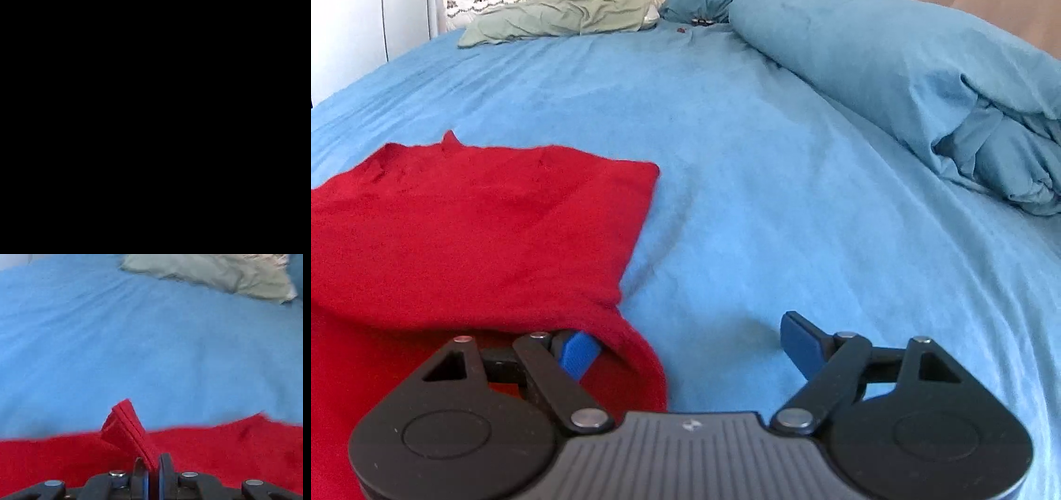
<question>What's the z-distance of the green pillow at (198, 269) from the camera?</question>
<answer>39.3 in</answer>
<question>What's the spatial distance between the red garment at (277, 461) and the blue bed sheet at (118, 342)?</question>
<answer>10.8 in</answer>
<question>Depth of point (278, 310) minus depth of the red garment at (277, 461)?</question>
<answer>23.7 in</answer>
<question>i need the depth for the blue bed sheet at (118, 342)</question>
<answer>16.7 in</answer>
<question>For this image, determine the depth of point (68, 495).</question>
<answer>3.5 in</answer>
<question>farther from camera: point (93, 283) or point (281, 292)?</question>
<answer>point (281, 292)</answer>
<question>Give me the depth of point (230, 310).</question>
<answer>28.1 in</answer>
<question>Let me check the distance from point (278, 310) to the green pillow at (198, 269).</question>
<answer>12.9 in</answer>
